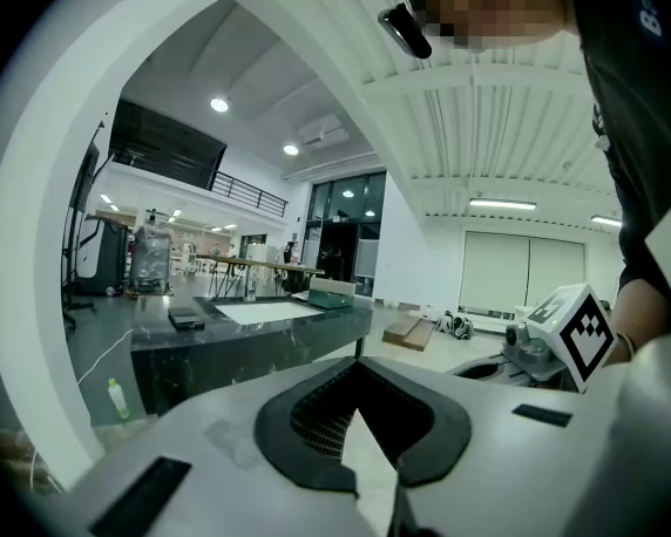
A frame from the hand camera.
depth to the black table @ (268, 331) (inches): 18.5
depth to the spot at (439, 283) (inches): 169.7
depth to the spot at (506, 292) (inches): 132.2
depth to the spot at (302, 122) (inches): 166.4
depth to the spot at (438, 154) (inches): 85.2
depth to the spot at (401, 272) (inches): 192.1
